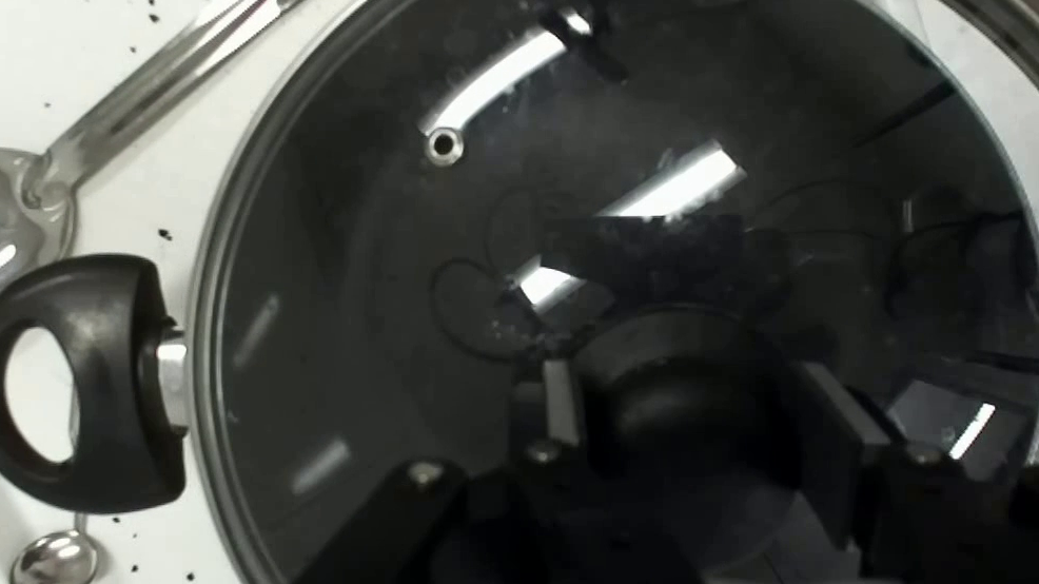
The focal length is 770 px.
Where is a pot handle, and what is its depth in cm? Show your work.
Position in the image: (120, 377)
Opposite edges: (53, 262), (87, 514)
Span in the image = sqrt((87 - 53)^2 + (514 - 262)^2) = 254 px
Actual span: about 8.0 cm
Depth = focal length * actual span / span in the image = 770 * 8.0 / 254 = 24.3 cm
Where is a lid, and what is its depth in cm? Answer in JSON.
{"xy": [336, 263], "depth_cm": 22.3}
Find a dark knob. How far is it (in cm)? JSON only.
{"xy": [693, 408], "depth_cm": 16.1}
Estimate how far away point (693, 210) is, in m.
0.216
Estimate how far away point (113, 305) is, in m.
0.230
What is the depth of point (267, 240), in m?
0.220
